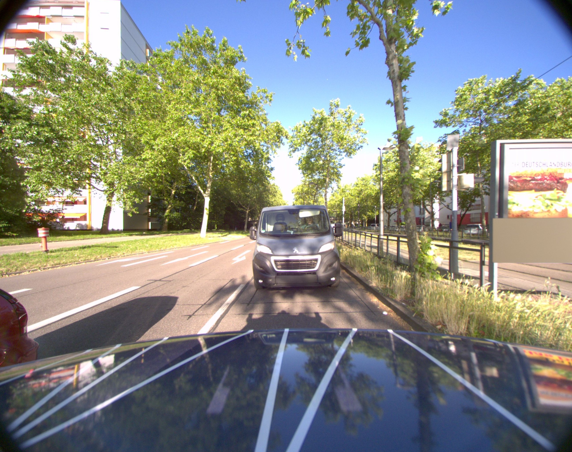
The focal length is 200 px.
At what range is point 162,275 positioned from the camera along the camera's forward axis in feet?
24.2

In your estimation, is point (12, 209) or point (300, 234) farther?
point (12, 209)

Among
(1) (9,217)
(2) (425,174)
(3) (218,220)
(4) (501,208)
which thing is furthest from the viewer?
(3) (218,220)

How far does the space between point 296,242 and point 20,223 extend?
851 inches

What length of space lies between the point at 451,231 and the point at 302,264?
455 cm

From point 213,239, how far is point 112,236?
908 centimetres

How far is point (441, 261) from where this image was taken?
8098 mm

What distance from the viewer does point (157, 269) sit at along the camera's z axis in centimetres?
868

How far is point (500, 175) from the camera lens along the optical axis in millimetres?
3252

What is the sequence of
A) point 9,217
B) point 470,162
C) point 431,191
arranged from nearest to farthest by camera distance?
point 9,217
point 470,162
point 431,191

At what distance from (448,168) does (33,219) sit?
2482 cm

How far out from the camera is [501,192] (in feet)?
10.6

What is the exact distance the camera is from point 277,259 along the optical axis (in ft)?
13.8

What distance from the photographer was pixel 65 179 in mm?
14161

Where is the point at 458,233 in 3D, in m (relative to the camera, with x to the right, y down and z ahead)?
(4.66, 0.14, 5.48)

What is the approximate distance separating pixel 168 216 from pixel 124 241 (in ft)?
55.6

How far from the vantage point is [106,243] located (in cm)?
1497

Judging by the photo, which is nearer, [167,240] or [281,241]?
[281,241]

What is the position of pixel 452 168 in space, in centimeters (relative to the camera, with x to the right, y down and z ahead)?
(463, -167, 563)

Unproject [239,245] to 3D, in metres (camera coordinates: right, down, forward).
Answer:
(-4.45, 1.57, 18.78)

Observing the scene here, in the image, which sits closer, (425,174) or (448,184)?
(425,174)

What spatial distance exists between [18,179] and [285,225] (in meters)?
20.7

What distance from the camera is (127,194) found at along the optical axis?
1662 centimetres
